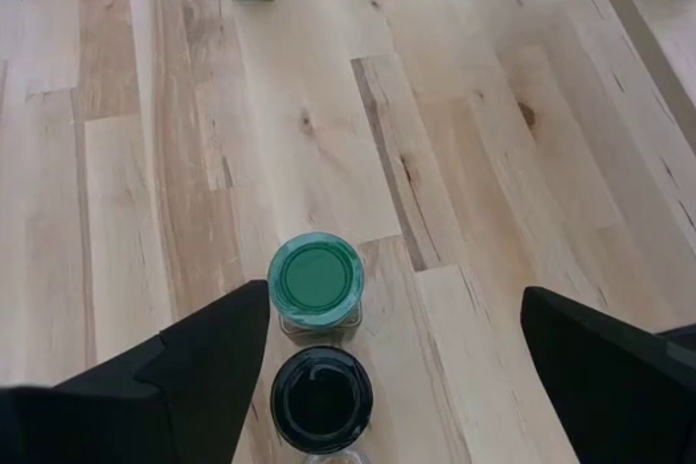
Operator: What would it take, sideways and vertically, for the arm to point at the dark-lidded jar at (320,398)?
[A] 26 mm to the left / 77 mm up
[B] 26 mm to the left / 77 mm down
[C] 26 mm to the right / 77 mm up
[D] 26 mm to the right / 77 mm down
Robot: [B] 26 mm to the left / 77 mm down
Operator: How much more must the gripper move forward for its fingers to be level with the dark-lidded jar at (320,398)?
[A] 50 mm
[B] 32 mm
[C] 20 mm
Robot: [A] 50 mm
Operator: What is the depth gap between the gripper fingertips and the green-lidded jar at (316,276), along the approach direction only?
[A] 56 mm
[B] 26 mm
[C] 83 mm
[D] 38 mm
Robot: [C] 83 mm
Operator: Right or left: which way to slide the gripper toward the green-lidded jar at (316,276)?
[A] right
[B] left
Robot: [B] left
